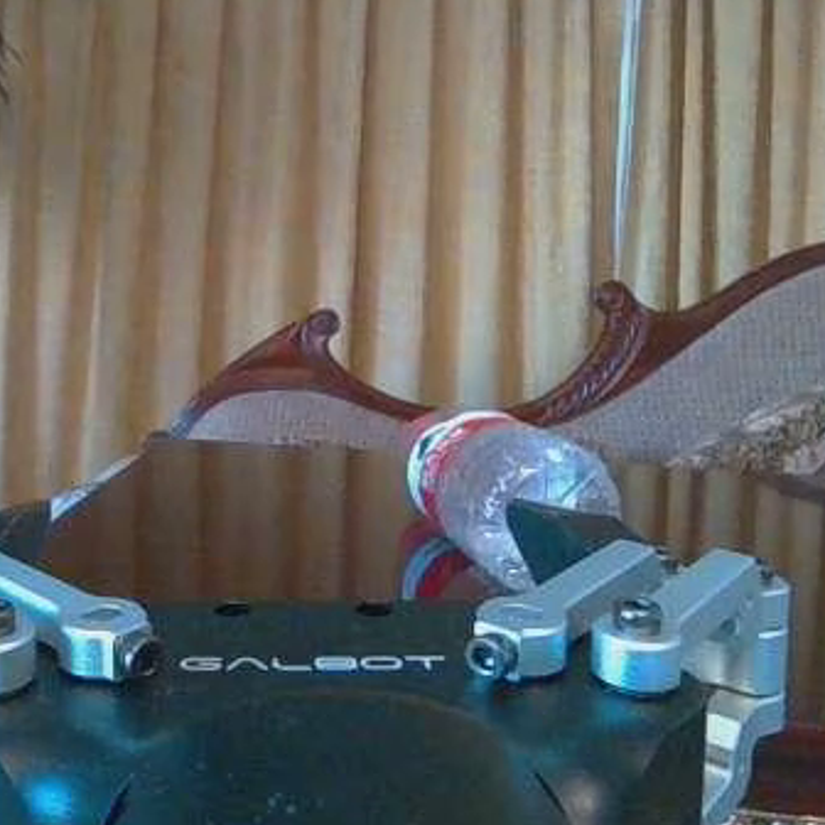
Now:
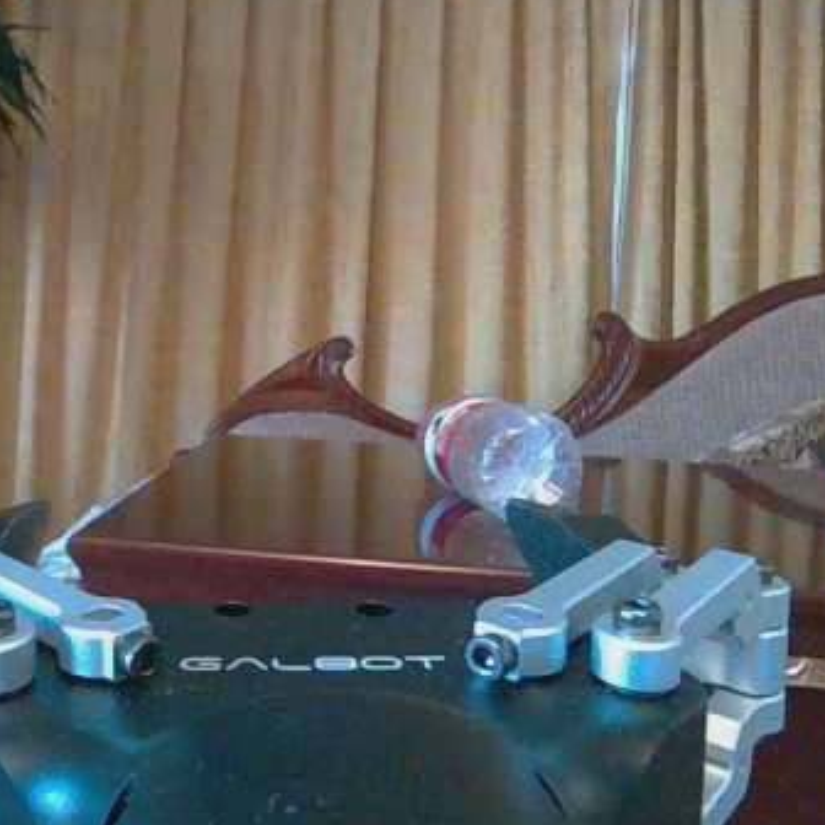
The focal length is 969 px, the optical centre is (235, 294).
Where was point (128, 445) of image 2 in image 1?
[104, 425]
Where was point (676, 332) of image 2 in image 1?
[683, 303]
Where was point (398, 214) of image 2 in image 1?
[388, 178]
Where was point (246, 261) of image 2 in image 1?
[227, 229]
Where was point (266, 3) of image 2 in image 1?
out of view
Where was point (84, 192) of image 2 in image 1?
[54, 156]
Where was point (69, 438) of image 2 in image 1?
[41, 417]
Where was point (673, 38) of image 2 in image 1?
out of view
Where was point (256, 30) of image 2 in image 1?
out of view
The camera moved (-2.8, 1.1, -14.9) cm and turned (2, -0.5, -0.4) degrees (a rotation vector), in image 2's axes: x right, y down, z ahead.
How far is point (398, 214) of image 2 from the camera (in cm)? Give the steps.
Match in image 1: (388, 178)
Lens distortion: small
Without the rotation = (388, 178) rotated by (-2, 0.5, 0.4) degrees = (397, 213)
Shift in x = 397 - 398 = -1 px, too small to triangulate
Depth by eye ≈ 255.3 cm
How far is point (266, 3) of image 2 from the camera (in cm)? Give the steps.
Match in image 1: out of view, so can't triangulate
Depth by eye ≈ 261.8 cm
